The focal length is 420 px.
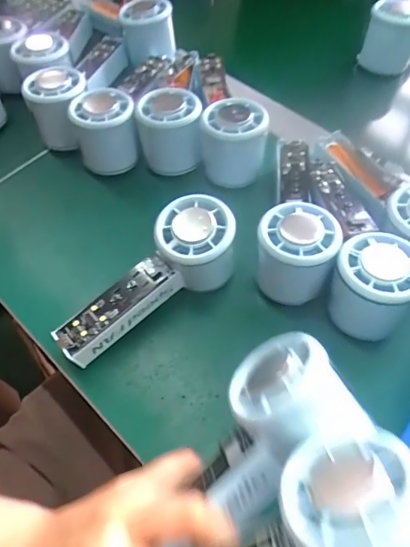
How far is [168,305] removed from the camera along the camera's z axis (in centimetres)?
32.9

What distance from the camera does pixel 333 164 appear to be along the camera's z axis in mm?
365

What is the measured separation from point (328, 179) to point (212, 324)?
151 mm

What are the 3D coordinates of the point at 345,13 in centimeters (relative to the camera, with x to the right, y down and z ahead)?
(24.3, -45.1, 73.4)

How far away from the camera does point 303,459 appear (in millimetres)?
192

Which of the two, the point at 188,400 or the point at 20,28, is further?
the point at 20,28

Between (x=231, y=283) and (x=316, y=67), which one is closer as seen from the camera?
(x=231, y=283)

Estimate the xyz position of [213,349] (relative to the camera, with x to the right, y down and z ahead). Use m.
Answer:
(0.007, 0.057, 0.319)

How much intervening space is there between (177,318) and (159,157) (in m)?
0.15

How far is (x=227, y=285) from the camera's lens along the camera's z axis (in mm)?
342

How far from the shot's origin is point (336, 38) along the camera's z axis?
77.2 cm

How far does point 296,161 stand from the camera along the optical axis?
1.195ft

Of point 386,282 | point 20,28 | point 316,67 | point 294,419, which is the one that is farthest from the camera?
point 316,67

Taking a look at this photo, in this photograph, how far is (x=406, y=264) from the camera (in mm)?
280

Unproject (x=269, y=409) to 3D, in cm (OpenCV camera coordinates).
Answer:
(3.0, 6.4, 20.0)

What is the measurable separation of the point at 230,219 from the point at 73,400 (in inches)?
11.85

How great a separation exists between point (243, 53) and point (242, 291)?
2.384 feet

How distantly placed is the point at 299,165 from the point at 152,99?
0.14m

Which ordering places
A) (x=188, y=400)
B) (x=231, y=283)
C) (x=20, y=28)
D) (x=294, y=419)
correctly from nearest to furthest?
(x=294, y=419), (x=188, y=400), (x=231, y=283), (x=20, y=28)

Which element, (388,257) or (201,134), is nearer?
(388,257)

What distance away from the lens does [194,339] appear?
1.055 feet

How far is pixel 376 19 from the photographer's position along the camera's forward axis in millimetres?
443

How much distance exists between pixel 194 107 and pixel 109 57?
6.26 inches
